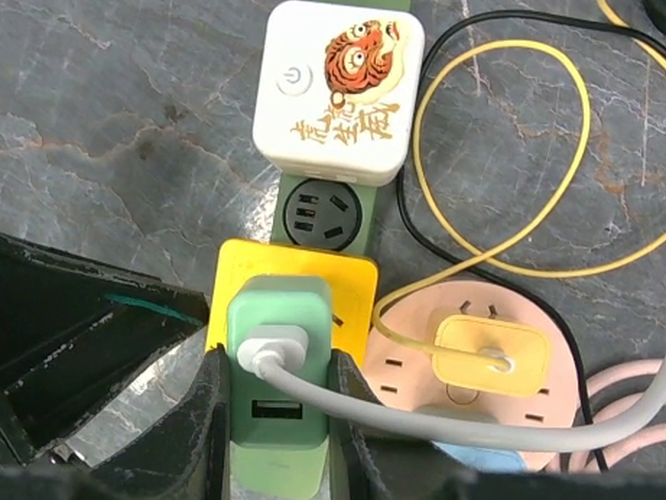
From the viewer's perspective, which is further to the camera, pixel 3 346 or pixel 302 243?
pixel 302 243

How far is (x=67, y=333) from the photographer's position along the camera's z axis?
0.172 metres

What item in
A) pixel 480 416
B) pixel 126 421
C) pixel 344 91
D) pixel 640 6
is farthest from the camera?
pixel 126 421

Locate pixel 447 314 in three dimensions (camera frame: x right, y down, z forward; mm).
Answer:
(50, 29, 253)

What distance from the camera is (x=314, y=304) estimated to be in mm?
133

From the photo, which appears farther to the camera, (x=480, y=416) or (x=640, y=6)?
(x=640, y=6)

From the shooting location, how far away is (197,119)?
0.302 metres

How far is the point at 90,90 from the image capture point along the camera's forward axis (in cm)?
30.7

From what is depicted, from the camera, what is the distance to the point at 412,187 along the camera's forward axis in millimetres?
291

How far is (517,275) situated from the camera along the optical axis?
287mm

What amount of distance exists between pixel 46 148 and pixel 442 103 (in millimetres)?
216

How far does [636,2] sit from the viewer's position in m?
0.282

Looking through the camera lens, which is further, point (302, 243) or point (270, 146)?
point (302, 243)

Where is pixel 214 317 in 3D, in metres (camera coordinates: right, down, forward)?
(-0.044, 0.025, 0.207)

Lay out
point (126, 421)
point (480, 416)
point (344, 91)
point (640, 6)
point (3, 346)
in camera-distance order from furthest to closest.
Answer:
point (126, 421)
point (640, 6)
point (480, 416)
point (344, 91)
point (3, 346)

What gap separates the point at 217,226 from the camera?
30.0 cm

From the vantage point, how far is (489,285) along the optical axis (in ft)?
0.853

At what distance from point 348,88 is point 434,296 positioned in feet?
0.344

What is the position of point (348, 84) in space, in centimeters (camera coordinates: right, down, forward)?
(0.5, -5.8, 20.4)

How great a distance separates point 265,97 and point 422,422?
14.7cm

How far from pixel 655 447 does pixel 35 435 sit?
0.278 meters

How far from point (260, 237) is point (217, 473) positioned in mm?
230

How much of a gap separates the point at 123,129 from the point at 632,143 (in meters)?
0.259
